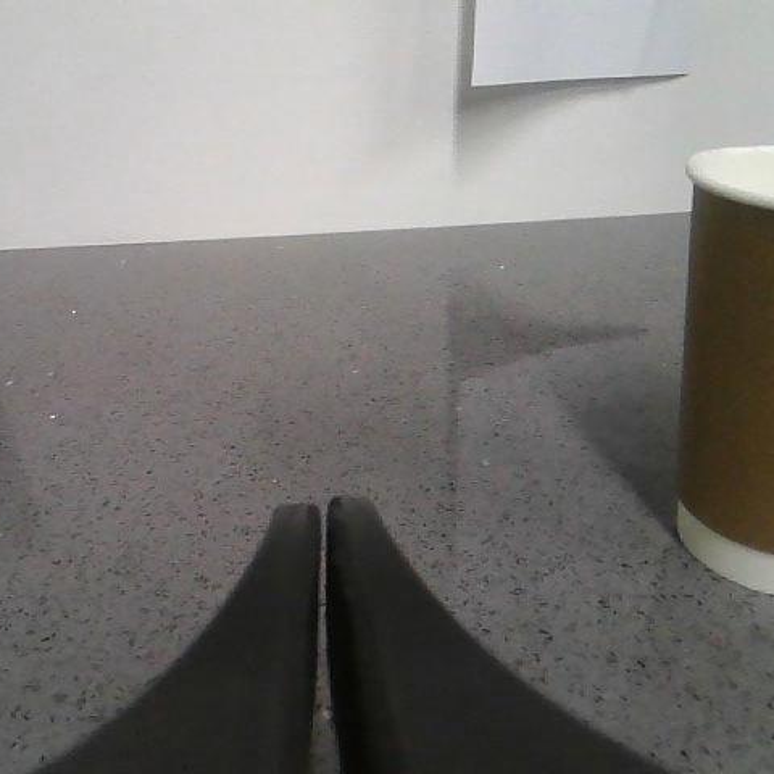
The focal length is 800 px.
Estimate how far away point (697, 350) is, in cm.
25.8
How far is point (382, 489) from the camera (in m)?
0.31
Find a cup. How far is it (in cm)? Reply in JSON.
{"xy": [766, 353], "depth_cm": 23.3}
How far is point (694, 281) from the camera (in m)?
0.26
